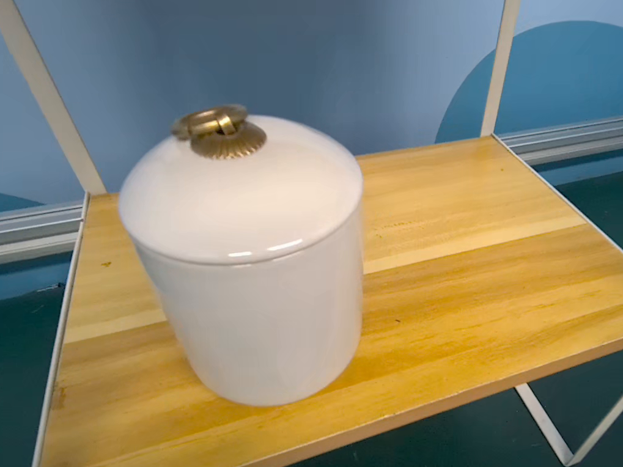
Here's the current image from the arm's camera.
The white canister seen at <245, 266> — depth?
about 0.115 m
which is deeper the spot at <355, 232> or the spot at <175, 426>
the spot at <175, 426>
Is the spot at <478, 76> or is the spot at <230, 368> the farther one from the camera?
the spot at <478, 76>
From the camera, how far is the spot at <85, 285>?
about 0.228 m
